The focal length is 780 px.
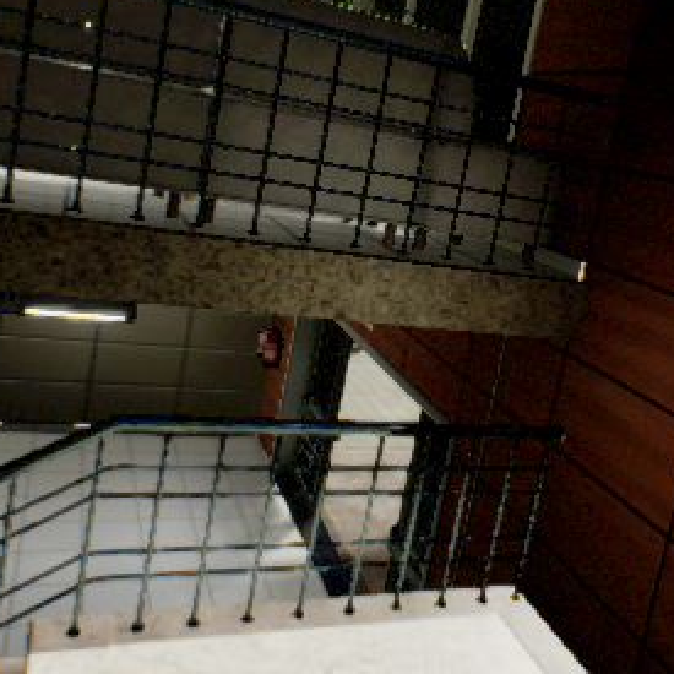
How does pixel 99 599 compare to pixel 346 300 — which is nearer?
pixel 346 300

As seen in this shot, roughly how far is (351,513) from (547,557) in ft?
15.5

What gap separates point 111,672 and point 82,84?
2.39 meters

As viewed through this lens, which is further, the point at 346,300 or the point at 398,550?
the point at 398,550

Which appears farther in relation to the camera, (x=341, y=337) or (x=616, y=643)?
(x=341, y=337)

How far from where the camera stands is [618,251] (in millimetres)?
3740

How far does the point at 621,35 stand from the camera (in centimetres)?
379

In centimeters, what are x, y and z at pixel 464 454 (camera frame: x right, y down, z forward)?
(85, 73, 512)

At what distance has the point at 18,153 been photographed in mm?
3339

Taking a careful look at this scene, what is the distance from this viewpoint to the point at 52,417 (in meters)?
9.61

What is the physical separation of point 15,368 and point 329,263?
682 centimetres

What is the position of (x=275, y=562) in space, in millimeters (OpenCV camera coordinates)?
(-513, 2034, 7715)

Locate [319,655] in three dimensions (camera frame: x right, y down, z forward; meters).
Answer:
(-0.05, 1.39, 3.72)

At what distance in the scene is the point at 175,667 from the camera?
3.54m

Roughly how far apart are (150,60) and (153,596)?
492 centimetres

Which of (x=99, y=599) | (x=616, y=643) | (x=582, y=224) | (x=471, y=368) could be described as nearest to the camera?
(x=616, y=643)

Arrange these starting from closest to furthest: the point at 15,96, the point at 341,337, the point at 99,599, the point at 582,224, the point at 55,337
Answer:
the point at 15,96, the point at 582,224, the point at 99,599, the point at 341,337, the point at 55,337

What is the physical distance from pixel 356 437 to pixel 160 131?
9.34 meters

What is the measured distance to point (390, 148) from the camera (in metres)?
3.77

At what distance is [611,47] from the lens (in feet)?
12.7

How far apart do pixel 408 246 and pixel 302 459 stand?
5493 mm

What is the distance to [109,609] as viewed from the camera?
22.2 ft

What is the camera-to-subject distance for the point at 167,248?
3.28 m
